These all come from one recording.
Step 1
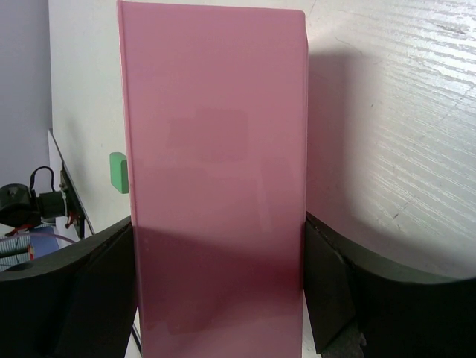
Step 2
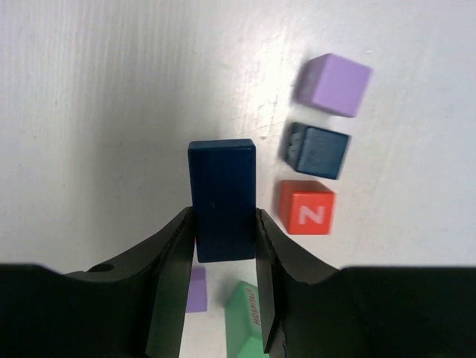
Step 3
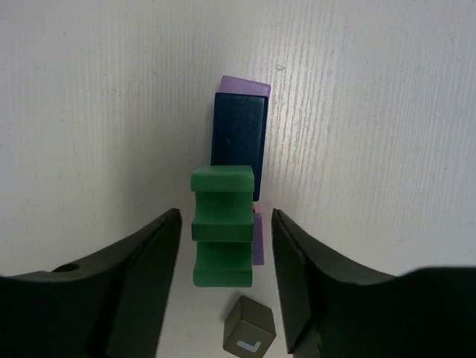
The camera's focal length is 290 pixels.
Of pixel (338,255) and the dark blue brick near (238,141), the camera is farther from the dark blue brick near (238,141).
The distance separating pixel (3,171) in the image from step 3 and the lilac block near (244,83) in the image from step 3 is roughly 7 inches.
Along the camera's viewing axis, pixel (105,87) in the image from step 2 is 7 inches out.
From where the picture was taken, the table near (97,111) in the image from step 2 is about 7 inches away.
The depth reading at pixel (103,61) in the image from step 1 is 17 inches.
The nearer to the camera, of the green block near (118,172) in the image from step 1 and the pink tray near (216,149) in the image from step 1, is the pink tray.
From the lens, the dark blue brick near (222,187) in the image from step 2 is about 5 inches away.
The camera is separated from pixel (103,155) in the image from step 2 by 8 inches.
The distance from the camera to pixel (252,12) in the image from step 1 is 4 inches.
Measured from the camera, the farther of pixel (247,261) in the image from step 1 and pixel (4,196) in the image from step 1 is pixel (4,196) in the image from step 1.
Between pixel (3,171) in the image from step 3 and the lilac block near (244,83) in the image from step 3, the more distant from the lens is pixel (3,171) in the image from step 3.
